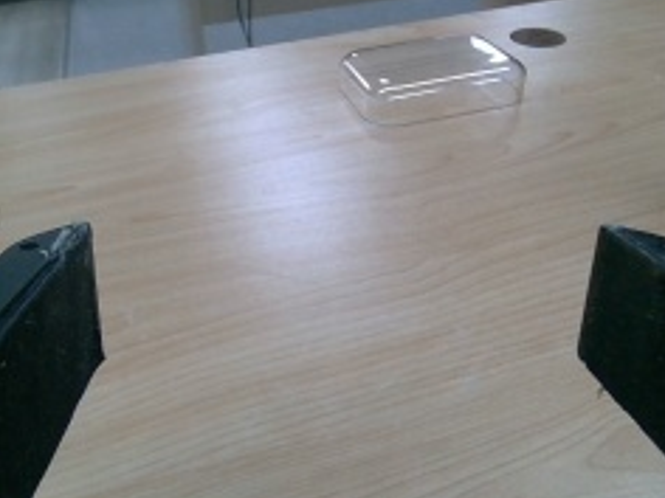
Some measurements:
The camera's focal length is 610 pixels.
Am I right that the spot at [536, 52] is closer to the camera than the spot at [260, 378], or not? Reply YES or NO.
NO

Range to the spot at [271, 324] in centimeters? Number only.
30.5

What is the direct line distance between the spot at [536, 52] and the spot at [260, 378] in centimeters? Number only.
41.2

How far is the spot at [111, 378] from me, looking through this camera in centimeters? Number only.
27.9

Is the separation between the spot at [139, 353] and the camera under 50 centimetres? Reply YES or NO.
YES

